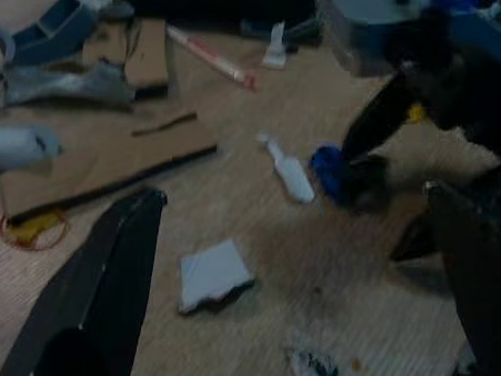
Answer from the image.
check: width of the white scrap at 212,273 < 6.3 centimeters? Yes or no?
Yes.
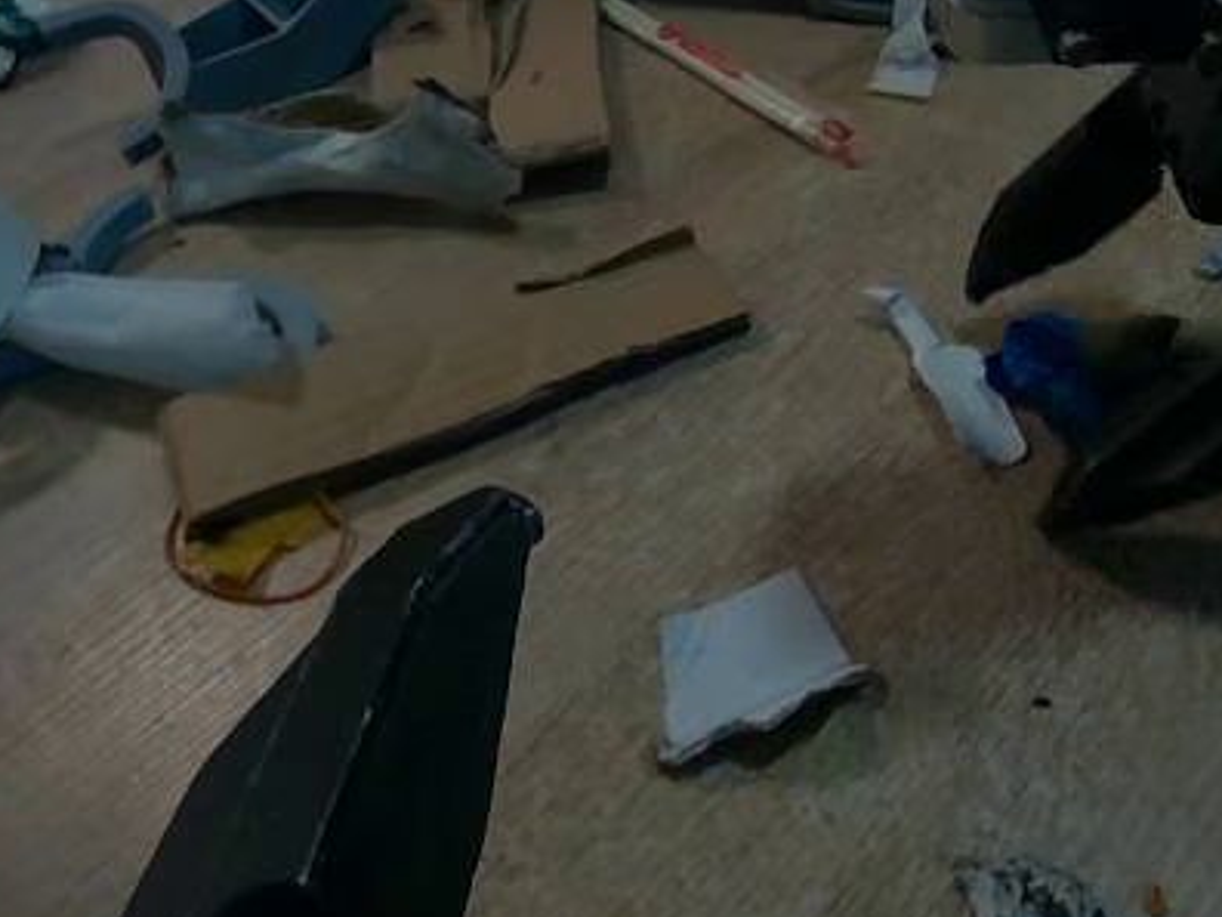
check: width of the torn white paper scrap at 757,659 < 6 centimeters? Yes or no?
Yes.
